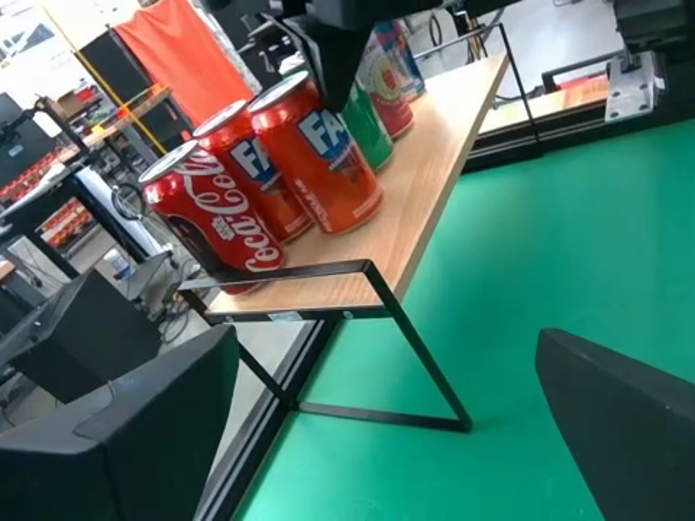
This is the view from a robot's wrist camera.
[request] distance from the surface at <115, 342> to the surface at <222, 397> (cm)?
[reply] About 253.2 cm.
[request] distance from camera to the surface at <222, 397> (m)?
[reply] About 0.096 m.
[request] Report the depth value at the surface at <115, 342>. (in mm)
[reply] About 2327 mm.
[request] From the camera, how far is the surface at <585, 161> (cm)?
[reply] About 55.9 cm.
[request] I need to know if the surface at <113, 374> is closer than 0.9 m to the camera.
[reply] Nope.
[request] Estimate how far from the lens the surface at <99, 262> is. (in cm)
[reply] About 349.6 cm.
